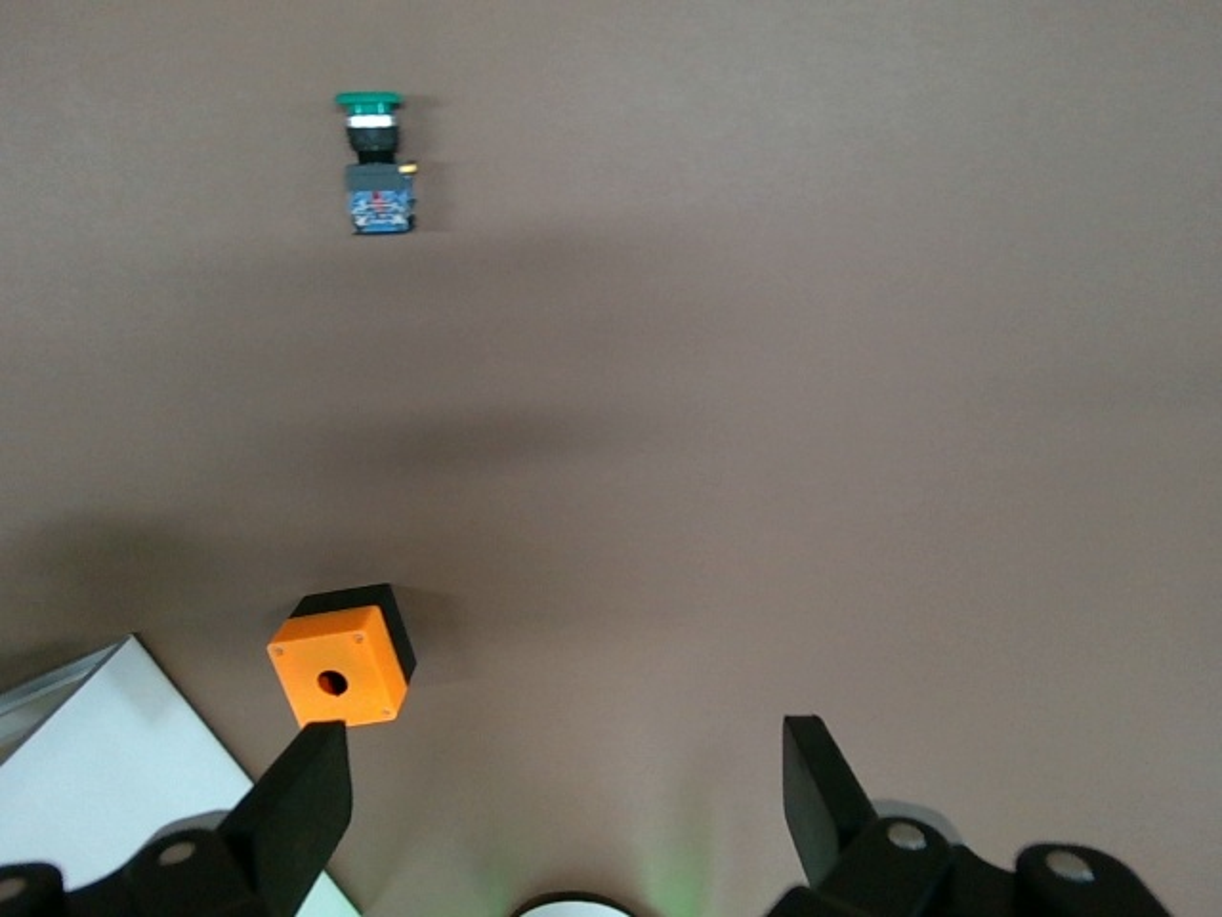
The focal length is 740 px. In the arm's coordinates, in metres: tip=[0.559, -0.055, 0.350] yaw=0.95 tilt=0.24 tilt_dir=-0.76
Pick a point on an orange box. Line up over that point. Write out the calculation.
Orange box: at (340, 660)
Spot straight below the gripper: (611, 364)
Offset right in the image: about -0.192 m
Offset up in the image: about -0.196 m
Image right, in the arm's axes = (cos(yaw), sin(yaw)) = (cos(0.95), sin(0.95)) = (0.582, 0.813)
Image up, in the arm's axes = (-sin(yaw), cos(yaw)) = (-0.813, 0.582)
Move = offset right * image right + offset up * image up = -0.192 * (0.582, 0.813) + (-0.196) * (-0.813, 0.582) = (0.048, -0.270) m
Target = tip + move = (0.559, -0.055) + (0.048, -0.270) = (0.607, -0.325) m
Distance to move = sqrt(0.048^2 + (-0.270)^2) = 0.274 m
Lined up already (within 0.02 m)? 0.274 >= 0.02, so no
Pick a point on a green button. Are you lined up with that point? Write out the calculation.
Green button: at (373, 106)
Spot straight below the gripper: (611, 364)
Offset right in the image: about -0.133 m
Offset up in the image: about 0.159 m
Image right, in the arm's axes = (cos(yaw), sin(yaw)) = (cos(0.95), sin(0.95)) = (0.582, 0.813)
Image up, in the arm's axes = (-sin(yaw), cos(yaw)) = (-0.813, 0.582)
Move = offset right * image right + offset up * image up = -0.133 * (0.582, 0.813) + 0.159 * (-0.813, 0.582) = (-0.207, -0.016) m
Target = tip + move = (0.559, -0.055) + (-0.207, -0.016) = (0.352, -0.071) m
Distance to move = sqrt((-0.207)^2 + (-0.016)^2) = 0.208 m
Lined up (within 0.02 m)? 0.208 >= 0.02, so no
